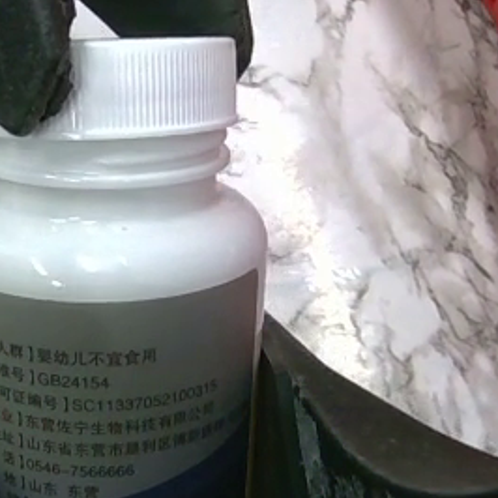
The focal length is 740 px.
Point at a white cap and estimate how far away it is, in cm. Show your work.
Pixel: (150, 85)
Endpoints: (132, 41), (134, 138)
Apparent size = √((134 - 132)² + (138 - 41)²) = 97 px
True size ≈ 1.2 cm
Depth = focal length × true size / apparent size = 740 × 1.2 / 97 = 9.2 cm
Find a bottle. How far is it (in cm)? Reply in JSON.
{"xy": [102, 279], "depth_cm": 9.3}
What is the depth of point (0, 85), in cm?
8.6
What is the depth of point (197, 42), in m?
0.10
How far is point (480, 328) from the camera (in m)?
0.35
